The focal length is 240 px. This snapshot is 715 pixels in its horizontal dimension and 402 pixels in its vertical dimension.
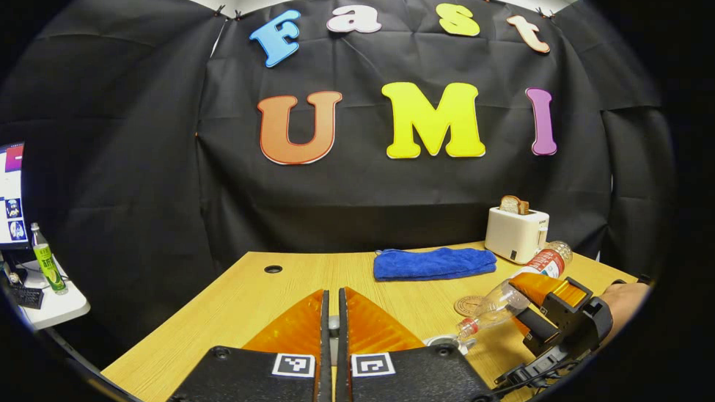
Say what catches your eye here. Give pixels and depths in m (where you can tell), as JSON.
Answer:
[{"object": "light wooden table", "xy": [236, 307], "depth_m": 0.396}, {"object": "monitor", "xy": [4, 194]}, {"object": "white side table", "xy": [56, 307]}, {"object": "wooden worktop", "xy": [280, 293], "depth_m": 0.485}]

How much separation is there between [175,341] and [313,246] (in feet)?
1.844

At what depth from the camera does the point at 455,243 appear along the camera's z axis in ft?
2.487

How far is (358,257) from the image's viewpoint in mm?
728

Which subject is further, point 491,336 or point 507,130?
point 507,130

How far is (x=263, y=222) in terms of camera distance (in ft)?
2.467

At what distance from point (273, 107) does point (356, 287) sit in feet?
2.316

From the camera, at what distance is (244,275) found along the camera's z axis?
1.822 feet

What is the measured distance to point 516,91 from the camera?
66.2cm

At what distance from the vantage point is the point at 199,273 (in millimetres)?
674

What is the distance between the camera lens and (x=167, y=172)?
1.887 feet

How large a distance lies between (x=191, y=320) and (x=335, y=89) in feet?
2.806

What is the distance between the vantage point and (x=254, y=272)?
0.584 metres

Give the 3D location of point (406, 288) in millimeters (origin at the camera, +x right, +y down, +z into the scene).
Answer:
(121, 238, 519)

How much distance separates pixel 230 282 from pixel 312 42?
98.4cm

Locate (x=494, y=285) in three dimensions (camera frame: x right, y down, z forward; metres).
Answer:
(0.340, 0.235, 0.470)

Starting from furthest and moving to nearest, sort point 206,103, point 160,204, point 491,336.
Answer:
point 206,103, point 160,204, point 491,336
